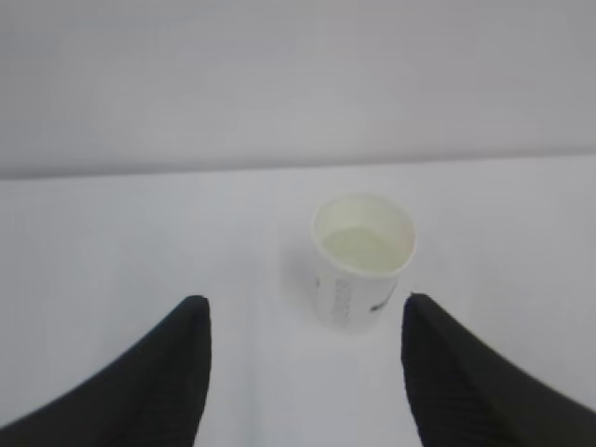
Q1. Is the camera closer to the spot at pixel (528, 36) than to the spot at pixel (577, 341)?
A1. No.

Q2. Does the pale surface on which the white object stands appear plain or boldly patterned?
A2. The surface appears plain, with no bold pattern.

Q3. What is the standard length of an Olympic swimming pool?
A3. An Olympic swimming pool is 50 metres long.

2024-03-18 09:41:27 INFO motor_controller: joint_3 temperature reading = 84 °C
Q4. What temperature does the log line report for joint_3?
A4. The log line reports a temperature of 84 °C for joint_3.

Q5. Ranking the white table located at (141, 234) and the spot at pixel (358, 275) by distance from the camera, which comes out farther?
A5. The white table located at (141, 234).

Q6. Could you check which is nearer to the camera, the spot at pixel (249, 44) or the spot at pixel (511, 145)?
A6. The spot at pixel (249, 44).

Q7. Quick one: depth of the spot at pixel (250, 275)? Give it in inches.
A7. 17.3 inches.

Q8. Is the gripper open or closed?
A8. It is open.

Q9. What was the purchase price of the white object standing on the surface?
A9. The photo does not show what the object cost, so its price cannot be determined.

